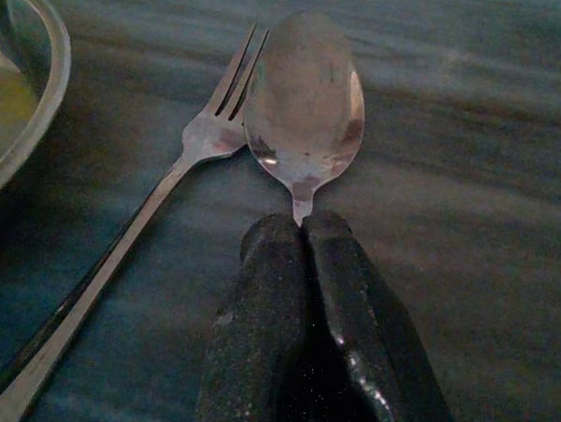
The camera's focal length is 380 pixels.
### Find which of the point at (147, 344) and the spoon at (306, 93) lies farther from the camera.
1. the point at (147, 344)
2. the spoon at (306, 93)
2

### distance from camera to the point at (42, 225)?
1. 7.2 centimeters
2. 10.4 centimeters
2

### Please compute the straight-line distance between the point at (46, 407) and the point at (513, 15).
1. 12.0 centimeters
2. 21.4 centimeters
2

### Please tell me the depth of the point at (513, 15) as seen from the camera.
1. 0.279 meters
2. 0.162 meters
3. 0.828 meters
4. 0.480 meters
2

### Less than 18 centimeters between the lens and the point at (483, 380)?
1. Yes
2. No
1

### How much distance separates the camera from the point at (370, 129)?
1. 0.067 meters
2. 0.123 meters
2

